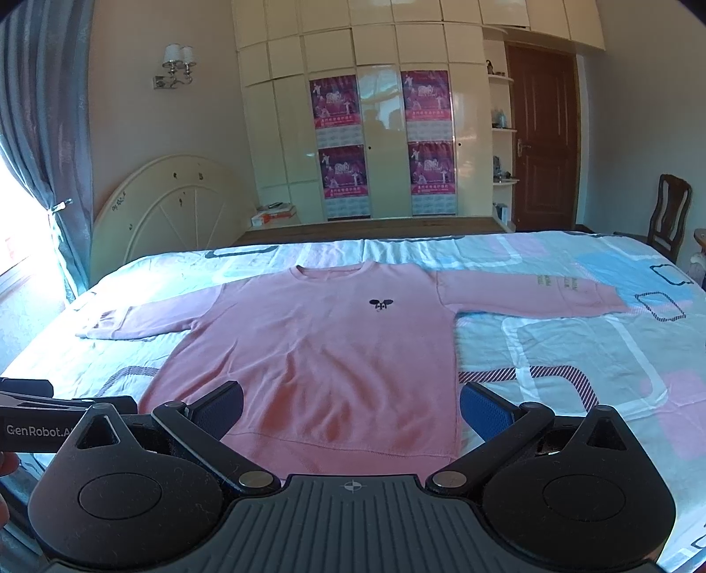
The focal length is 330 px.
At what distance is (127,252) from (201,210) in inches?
28.90

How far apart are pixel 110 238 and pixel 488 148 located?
2.810m

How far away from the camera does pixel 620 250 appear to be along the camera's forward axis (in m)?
0.682

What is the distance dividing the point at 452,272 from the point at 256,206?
96.91 inches

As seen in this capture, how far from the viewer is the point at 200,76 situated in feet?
5.714

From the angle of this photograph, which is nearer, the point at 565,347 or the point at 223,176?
the point at 565,347

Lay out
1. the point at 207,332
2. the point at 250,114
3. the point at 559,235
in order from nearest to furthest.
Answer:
the point at 207,332
the point at 559,235
the point at 250,114

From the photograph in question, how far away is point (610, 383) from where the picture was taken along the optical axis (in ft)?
1.190

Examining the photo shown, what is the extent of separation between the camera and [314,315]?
0.617m

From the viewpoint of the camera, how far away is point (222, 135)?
7.006ft

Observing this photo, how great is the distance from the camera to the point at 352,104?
7.763 ft

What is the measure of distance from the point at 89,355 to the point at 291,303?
49.8 centimetres

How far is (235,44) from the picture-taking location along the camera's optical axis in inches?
82.83

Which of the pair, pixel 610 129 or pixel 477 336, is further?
pixel 610 129

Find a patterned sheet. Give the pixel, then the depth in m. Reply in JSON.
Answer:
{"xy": [551, 352], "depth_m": 0.444}

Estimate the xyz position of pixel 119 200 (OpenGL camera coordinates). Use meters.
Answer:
(-1.068, 0.488, -1.174)

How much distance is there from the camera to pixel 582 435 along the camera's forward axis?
6.3 cm

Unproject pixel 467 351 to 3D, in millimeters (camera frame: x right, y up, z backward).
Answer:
(175, -68, -480)
